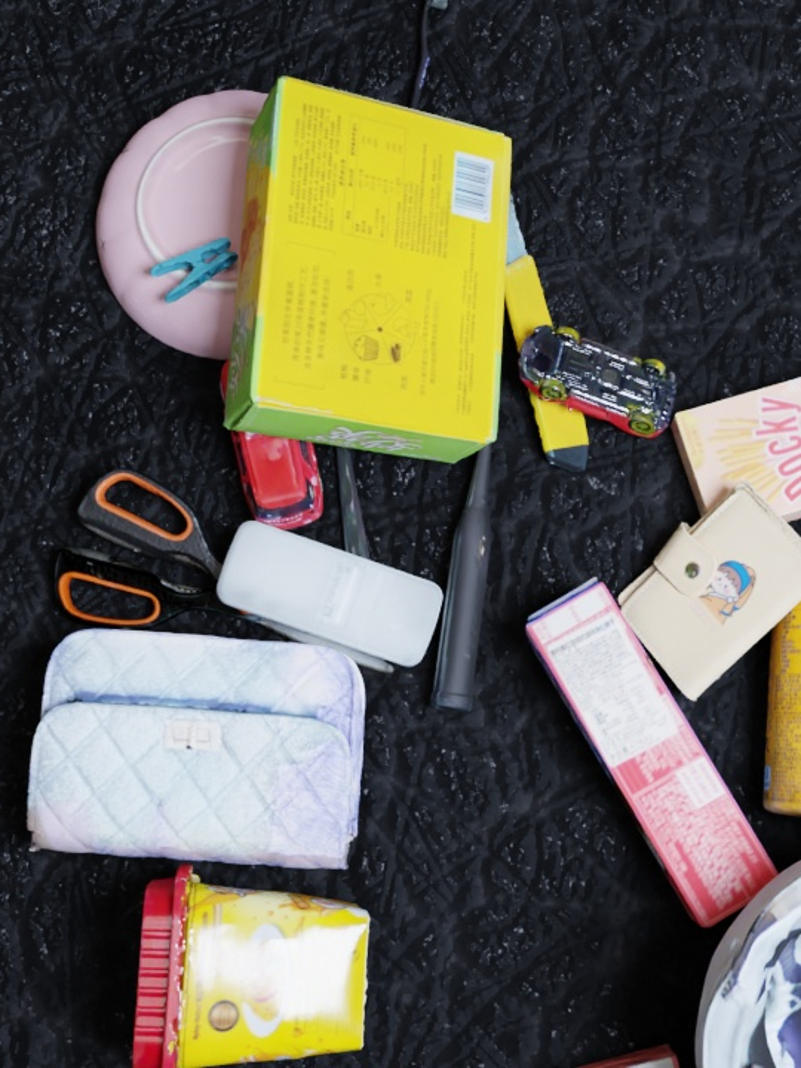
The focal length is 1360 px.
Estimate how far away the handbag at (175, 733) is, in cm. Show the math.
Opposite edges: (31, 748), (362, 748)
Real size ≈ 19.8 cm
Apparent size = 362 − 31 = 331 px
Distance from the camera = focal length × real size ÷ apparent size = 1360 × 19.8 ÷ 331 = 81.4 cm
